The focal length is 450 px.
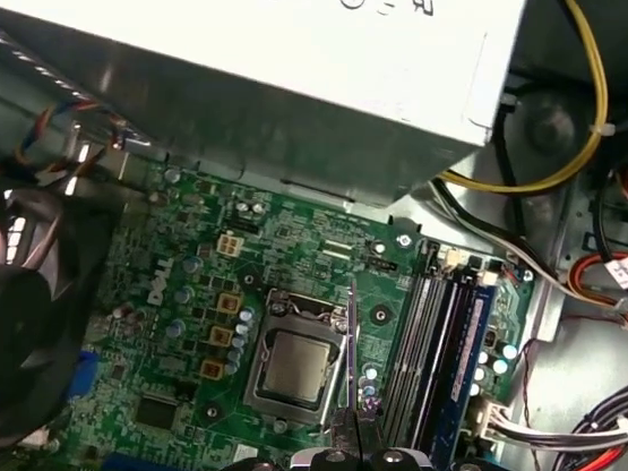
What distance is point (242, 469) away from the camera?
95 millimetres

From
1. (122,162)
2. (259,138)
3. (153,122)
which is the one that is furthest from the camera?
(122,162)

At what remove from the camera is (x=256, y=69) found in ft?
0.354

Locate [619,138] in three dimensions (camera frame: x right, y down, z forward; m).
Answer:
(0.167, -0.053, 0.239)

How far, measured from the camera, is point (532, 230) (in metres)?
0.259

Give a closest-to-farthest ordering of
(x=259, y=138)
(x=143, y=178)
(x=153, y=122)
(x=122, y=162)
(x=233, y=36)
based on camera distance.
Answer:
(x=233, y=36), (x=259, y=138), (x=153, y=122), (x=122, y=162), (x=143, y=178)

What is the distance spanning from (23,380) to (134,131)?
126 millimetres

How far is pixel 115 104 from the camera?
0.177 meters

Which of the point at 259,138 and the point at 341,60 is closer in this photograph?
the point at 341,60

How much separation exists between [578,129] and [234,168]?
0.669 ft

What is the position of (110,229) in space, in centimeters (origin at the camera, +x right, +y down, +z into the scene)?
(-8.6, -0.3, 19.1)

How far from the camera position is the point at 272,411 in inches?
9.37

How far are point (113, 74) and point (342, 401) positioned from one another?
0.189m

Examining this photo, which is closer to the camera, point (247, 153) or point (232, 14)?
point (232, 14)

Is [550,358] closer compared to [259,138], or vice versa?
[259,138]

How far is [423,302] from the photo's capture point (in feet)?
0.803

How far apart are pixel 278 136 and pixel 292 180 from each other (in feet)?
0.293

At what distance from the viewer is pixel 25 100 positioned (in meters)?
0.169

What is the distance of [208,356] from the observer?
243mm

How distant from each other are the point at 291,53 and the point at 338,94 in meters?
0.015

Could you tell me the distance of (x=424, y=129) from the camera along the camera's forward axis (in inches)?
4.26

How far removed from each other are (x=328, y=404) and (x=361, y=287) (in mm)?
66

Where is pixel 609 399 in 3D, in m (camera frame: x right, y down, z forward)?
(0.139, 0.077, 0.202)
